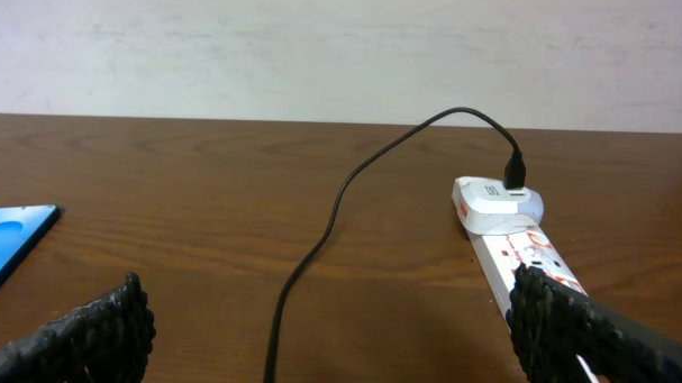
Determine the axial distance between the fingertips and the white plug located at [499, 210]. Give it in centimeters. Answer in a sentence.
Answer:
Only counting the approach direction, the white plug located at [499, 210] is forward of the fingertip plane by 20.4 cm.
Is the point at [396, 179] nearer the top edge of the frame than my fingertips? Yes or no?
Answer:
Yes.
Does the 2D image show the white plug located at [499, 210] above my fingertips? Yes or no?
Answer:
Yes.
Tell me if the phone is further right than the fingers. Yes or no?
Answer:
no
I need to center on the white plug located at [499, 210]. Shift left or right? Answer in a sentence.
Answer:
Relative to the end effector, the white plug located at [499, 210] falls on the right.
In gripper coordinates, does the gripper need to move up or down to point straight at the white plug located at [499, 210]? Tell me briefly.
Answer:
Move the gripper down.
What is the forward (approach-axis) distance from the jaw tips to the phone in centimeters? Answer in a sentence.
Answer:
The remaining forward travel before the fingers are even with the phone is 23.3 cm.
